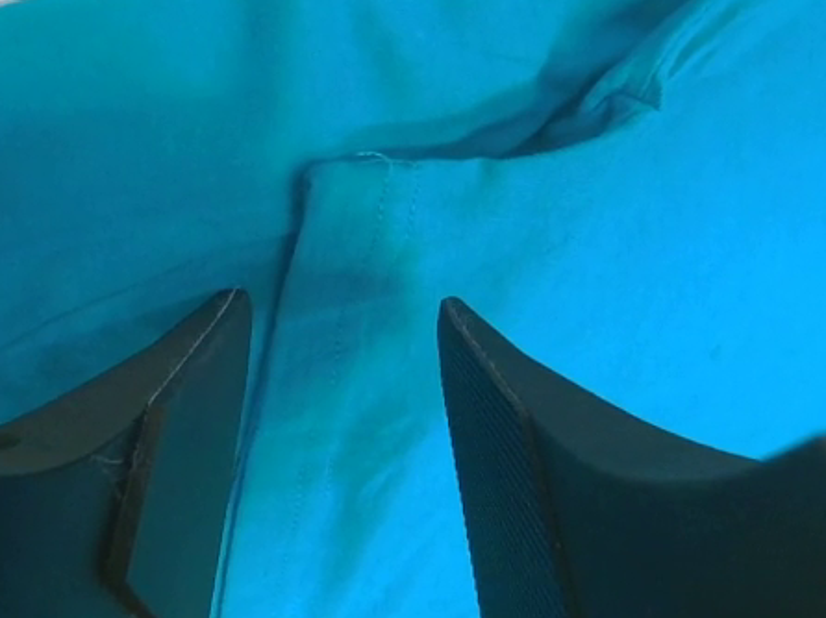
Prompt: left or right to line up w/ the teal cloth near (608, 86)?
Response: Right, as far as I can tell.

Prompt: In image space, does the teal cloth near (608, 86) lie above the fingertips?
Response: Yes.

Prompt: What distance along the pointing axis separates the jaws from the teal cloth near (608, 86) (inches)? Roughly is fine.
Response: 2 in ahead.

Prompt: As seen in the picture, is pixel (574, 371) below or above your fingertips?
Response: In the picture, pixel (574, 371) is below the fingertips.

